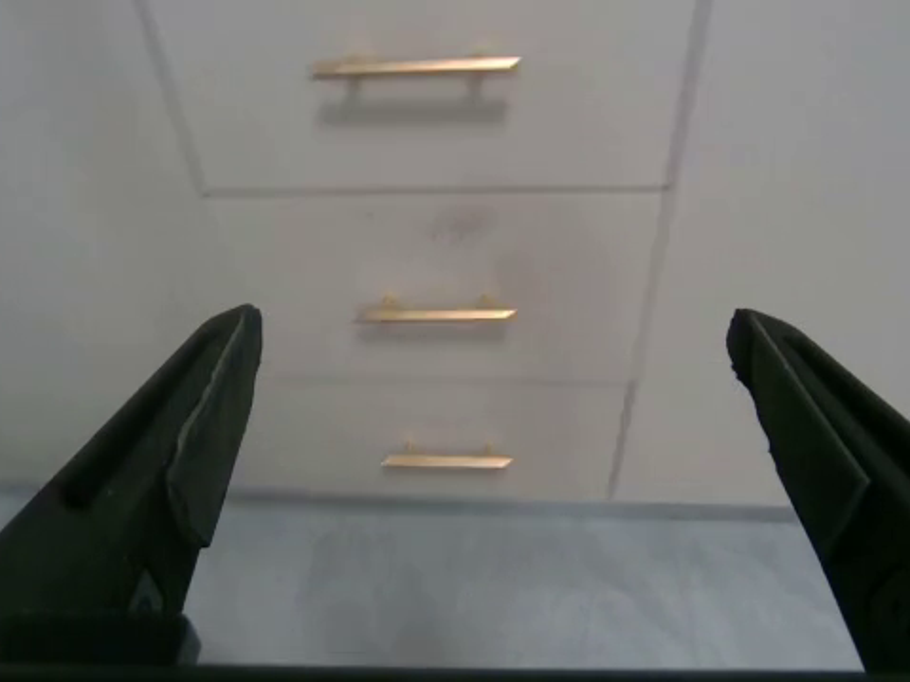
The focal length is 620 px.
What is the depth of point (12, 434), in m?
0.80
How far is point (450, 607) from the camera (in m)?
0.78
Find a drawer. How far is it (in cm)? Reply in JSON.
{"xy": [560, 124], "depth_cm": 46.2}
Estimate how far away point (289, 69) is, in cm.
44.9
